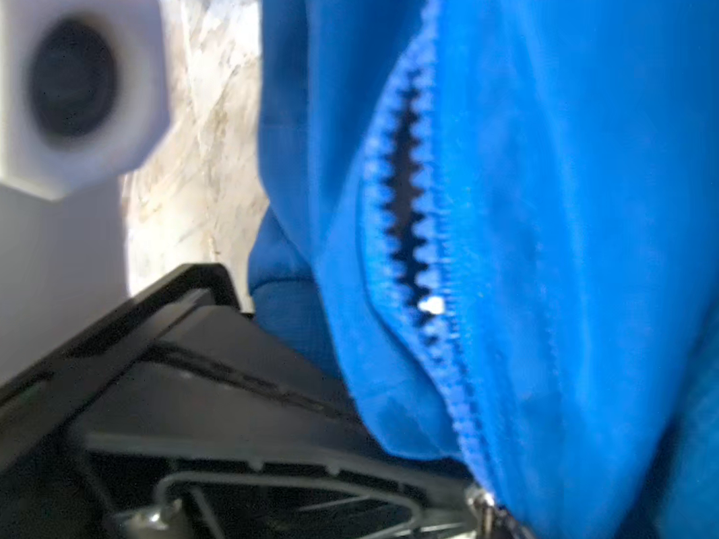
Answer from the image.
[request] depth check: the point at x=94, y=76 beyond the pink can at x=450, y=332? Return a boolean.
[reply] not in the image
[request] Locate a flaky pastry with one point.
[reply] no flaky pastry in this image
